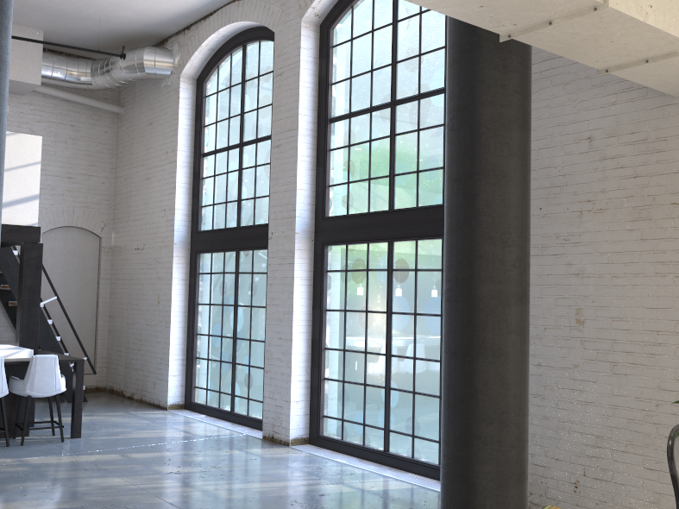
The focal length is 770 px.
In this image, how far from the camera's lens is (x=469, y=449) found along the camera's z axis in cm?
444

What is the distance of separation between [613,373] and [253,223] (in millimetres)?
5550

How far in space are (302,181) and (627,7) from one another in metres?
5.28

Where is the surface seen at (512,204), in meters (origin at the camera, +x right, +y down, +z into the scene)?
(1.03, -0.30, 4.50)

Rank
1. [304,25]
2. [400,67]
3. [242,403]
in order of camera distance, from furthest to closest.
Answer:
[242,403] > [304,25] > [400,67]

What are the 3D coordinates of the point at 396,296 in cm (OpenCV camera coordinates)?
(57, 41, 758)

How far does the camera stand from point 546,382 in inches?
225

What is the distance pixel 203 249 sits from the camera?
35.1 ft

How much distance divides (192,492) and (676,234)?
4.25 meters

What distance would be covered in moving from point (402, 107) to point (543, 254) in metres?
2.54

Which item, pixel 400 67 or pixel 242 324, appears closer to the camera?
pixel 400 67

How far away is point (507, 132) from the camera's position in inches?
178

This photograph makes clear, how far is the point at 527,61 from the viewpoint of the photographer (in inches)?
182

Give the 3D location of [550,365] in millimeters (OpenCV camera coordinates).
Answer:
(1584, 830, 5699)

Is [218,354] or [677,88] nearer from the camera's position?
[677,88]

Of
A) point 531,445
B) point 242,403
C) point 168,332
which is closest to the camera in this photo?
point 531,445

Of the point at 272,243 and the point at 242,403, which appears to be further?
the point at 242,403

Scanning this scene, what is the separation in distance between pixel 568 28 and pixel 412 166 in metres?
3.72

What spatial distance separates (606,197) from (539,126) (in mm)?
847

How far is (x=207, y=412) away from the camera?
10.4 metres

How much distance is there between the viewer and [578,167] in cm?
559

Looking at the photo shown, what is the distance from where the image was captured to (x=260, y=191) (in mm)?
9698

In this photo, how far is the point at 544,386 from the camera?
5.73 meters
